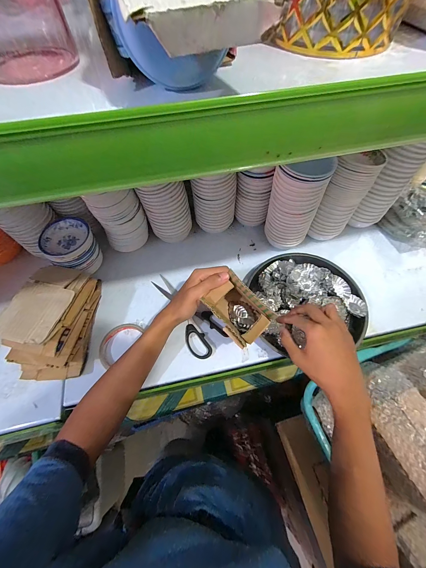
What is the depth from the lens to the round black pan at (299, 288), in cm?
44.8
